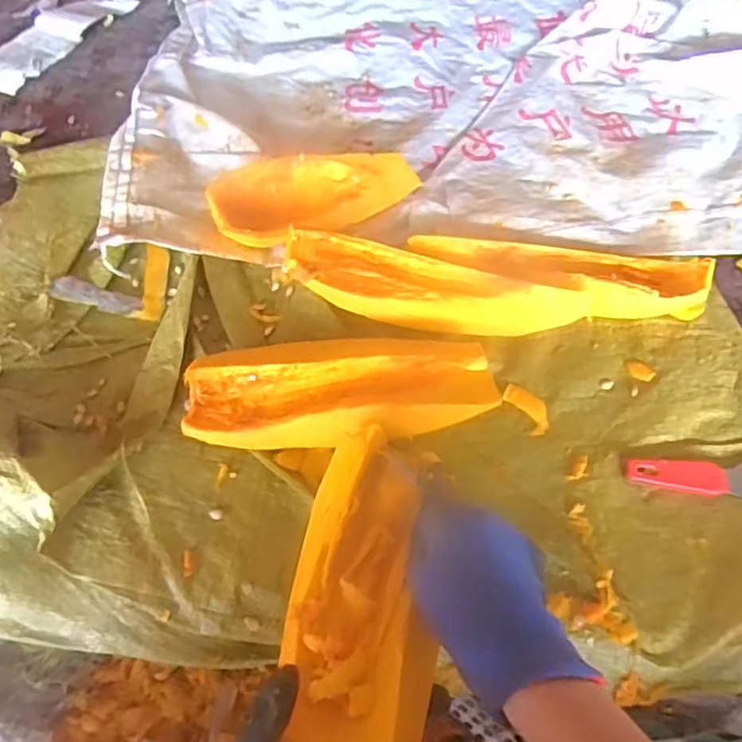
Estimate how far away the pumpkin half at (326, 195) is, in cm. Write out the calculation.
Edges: (211, 217), (411, 166)
Actual span ≈ 22.4 cm
Span in pixels = √((411 - 211)² + (217 - 166)²) = 206 px
Focal length ≈ 620 px
Distance from the camera = focal length × actual span / span in pixels = 620 × 22.4 / 206 = 67.4 cm
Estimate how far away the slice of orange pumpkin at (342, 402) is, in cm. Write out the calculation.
Edges: (183, 416), (500, 394)
Actual span ≈ 27.5 cm
Span in pixels = √((500 - 183)² + (416 - 394)²) = 318 px
Distance from the camera = focal length × actual span / span in pixels = 620 × 27.5 / 318 = 53.6 cm
